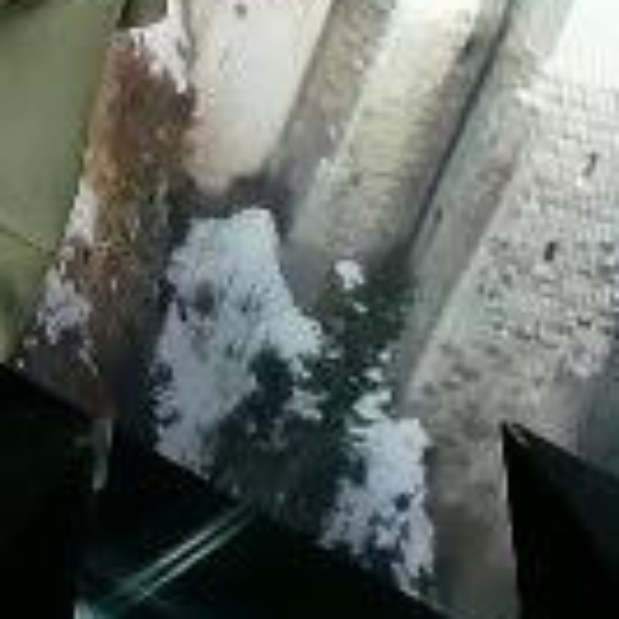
How far off is pixel (169,34) from pixel (174,337)?
A: 21.8 centimetres
B: 14.5 centimetres
C: 9.7 centimetres
D: 32.7 centimetres
Answer: C
I'd like the distance from the camera to pixel (435,262).
A: 30.8 centimetres
B: 14.5 centimetres
C: 21.1 centimetres
D: 10.0 centimetres
Answer: A
What's the camera depth reading for pixel (342,491)?
A: 32.2 centimetres
B: 3.9 centimetres
C: 7.9 centimetres
D: 15.9 centimetres
Answer: A
